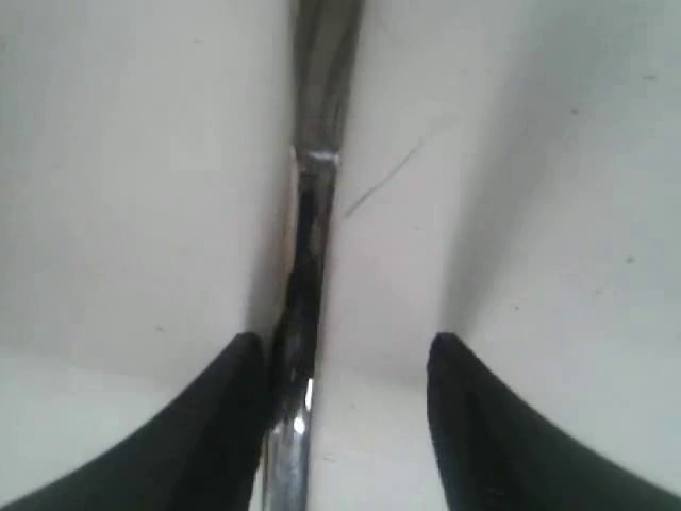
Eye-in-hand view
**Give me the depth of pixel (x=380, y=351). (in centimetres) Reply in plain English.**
The estimated depth of pixel (x=380, y=351) from the camera is 12.6 cm.

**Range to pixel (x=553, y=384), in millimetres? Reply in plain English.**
Seen from the camera, pixel (x=553, y=384) lies at a depth of 131 mm.

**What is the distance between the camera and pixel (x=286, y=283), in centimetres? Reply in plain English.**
Relative to the camera, pixel (x=286, y=283) sits at a depth of 12.1 cm.

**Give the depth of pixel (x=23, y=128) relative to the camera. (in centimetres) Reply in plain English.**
Seen from the camera, pixel (x=23, y=128) lies at a depth of 11.4 cm.

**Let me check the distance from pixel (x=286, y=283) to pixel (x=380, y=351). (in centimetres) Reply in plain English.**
Pixel (x=380, y=351) lies at a distance from pixel (x=286, y=283) of about 2.8 cm.

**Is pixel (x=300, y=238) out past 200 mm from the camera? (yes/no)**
No

